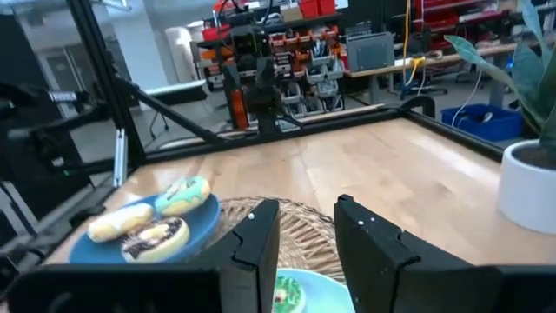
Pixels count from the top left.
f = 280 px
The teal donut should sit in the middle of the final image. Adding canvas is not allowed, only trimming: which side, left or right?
Right.
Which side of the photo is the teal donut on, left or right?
Left.
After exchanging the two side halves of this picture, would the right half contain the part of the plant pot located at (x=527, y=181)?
No.
